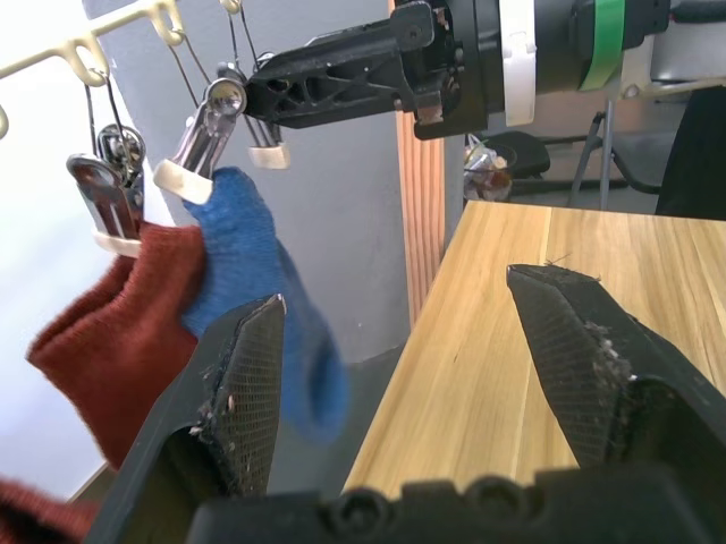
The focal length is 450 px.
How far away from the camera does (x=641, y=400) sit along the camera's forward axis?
63 millimetres

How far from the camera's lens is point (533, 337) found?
0.10 m

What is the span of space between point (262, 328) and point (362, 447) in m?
0.24

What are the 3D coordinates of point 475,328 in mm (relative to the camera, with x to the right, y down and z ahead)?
(94, 50, 387)

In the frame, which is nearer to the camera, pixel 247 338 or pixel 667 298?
pixel 247 338

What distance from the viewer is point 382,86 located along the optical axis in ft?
0.53

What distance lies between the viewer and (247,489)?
0.239 feet

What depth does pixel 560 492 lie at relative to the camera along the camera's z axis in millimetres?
53

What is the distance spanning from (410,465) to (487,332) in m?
0.14

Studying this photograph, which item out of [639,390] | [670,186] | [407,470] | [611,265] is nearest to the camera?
[639,390]

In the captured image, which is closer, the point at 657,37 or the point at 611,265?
the point at 657,37

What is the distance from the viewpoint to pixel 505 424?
12.39 inches

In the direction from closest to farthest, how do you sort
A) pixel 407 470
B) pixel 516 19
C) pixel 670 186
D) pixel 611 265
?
pixel 516 19 < pixel 407 470 < pixel 611 265 < pixel 670 186

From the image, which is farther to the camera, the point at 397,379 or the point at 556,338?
the point at 397,379

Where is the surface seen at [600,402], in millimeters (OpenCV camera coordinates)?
(36, 20, 69)

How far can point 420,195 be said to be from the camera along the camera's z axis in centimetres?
45.6

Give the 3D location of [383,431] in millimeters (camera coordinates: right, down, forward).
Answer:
(12, 113, 315)

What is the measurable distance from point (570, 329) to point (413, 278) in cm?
43.1

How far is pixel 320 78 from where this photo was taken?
0.16 m

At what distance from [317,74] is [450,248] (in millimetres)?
350

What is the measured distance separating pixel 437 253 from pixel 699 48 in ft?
1.13

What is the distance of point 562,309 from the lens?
3.13 inches

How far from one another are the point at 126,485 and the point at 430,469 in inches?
10.50
